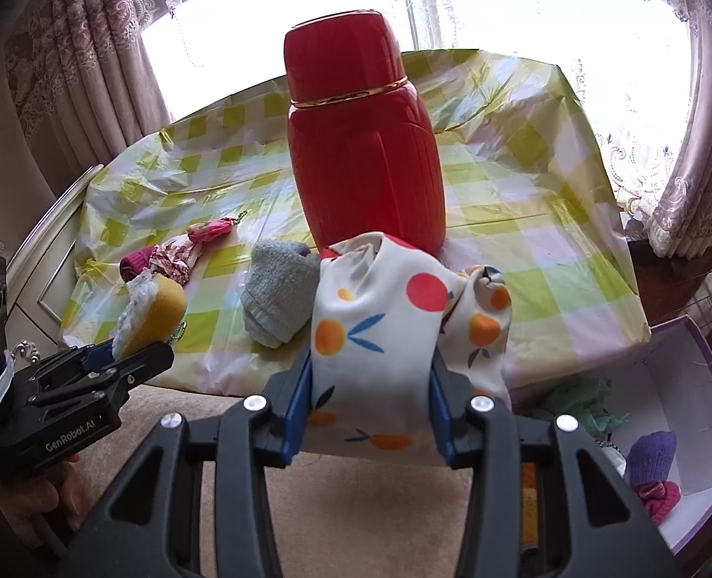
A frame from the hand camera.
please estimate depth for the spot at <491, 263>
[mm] 259
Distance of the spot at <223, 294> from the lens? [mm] 318
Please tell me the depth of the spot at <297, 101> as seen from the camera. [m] 0.185
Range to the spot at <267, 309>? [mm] 234
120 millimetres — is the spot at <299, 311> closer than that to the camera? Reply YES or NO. NO
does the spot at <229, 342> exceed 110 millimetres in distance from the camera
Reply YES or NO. YES
